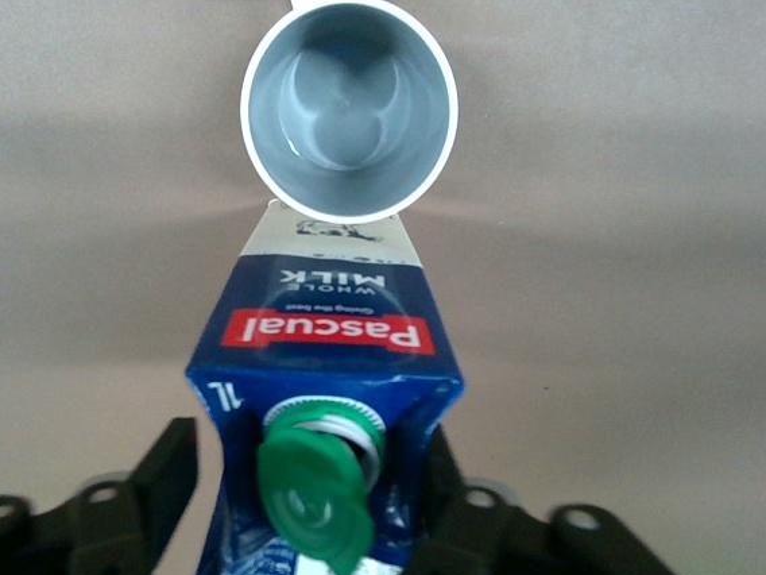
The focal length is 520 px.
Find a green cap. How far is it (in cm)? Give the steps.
Position in the image: (312, 479)
Edge pixels: (310, 556), (324, 401)
Span in pixels = sqrt((324 - 310)^2 + (556 - 401)^2) = 156 px
Physical span: about 3.9 cm
Distance from the camera = focal length * physical span / span in pixels = 520 * 3.9 / 156 = 13.0 cm
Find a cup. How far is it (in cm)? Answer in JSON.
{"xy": [351, 92], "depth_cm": 27.9}
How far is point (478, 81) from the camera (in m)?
0.280
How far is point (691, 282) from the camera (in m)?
0.319
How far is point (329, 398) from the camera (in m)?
0.125
